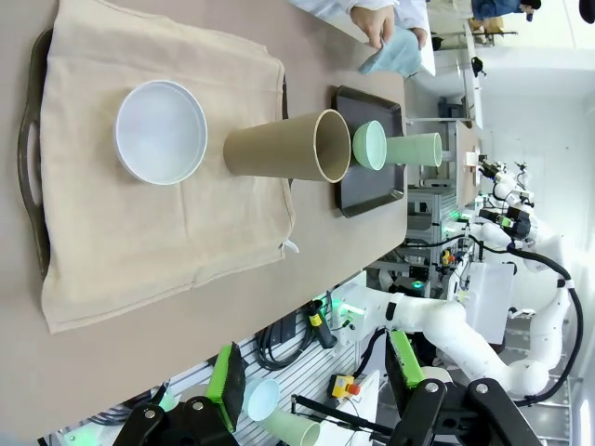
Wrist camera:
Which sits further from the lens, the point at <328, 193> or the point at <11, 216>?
I think the point at <328, 193>.

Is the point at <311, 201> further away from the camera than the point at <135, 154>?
yes

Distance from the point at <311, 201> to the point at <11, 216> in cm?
I'd say 57 cm.

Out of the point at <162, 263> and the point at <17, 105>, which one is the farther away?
The point at <162, 263> is further away.

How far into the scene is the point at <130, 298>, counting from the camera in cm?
38 cm or so.

